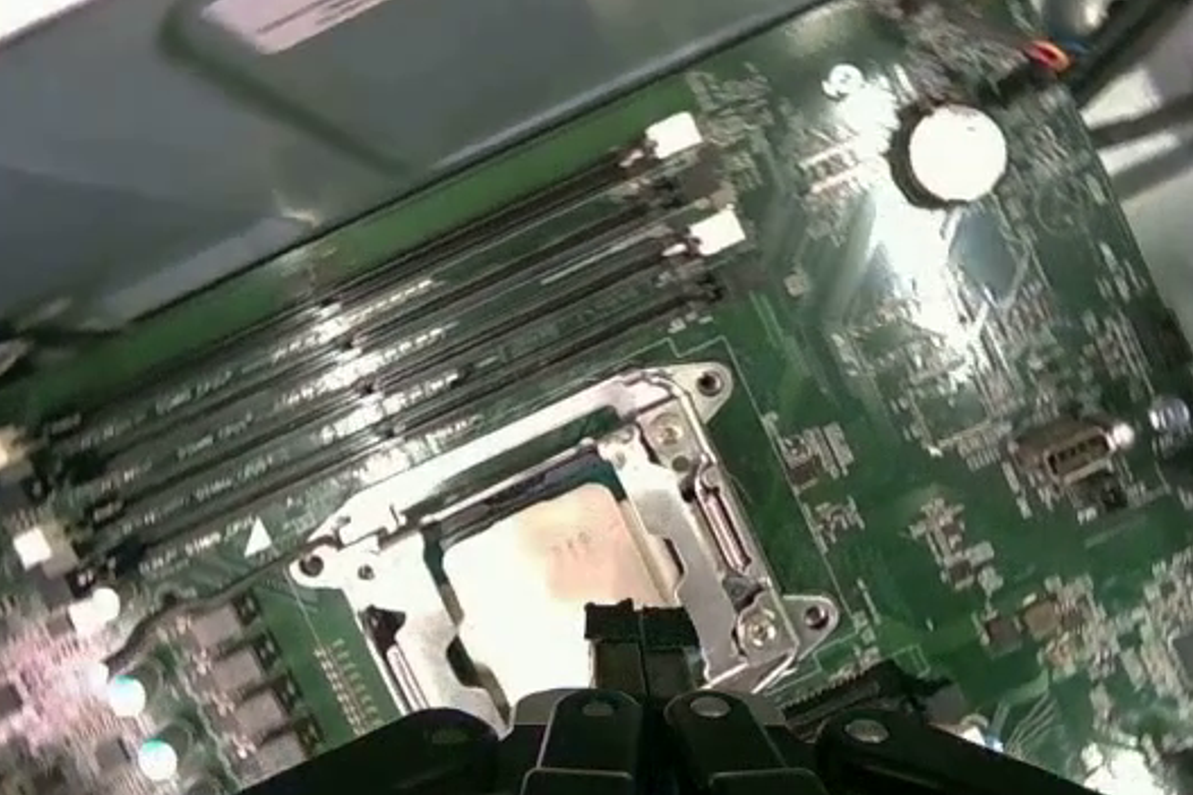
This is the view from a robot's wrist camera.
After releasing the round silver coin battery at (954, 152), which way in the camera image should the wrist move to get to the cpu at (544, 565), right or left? Left.
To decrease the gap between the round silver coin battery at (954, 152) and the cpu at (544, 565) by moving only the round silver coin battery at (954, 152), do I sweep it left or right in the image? Left.
